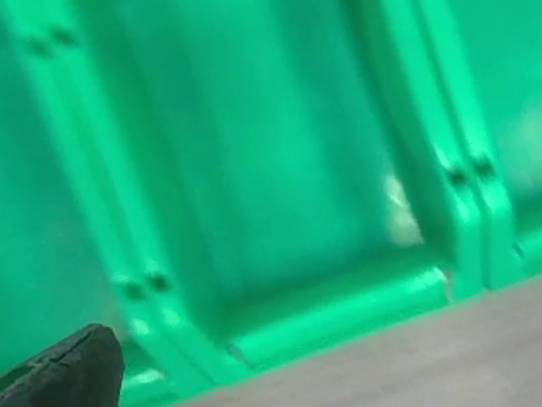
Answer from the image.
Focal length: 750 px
- point x=282, y=260 z-depth: 13.5 inches
- sensor-to-point x=237, y=301 distance: 13.5 inches
- point x=489, y=108 camera distance: 13.1 inches
- lens-to-point x=6, y=279 distance: 13.8 inches
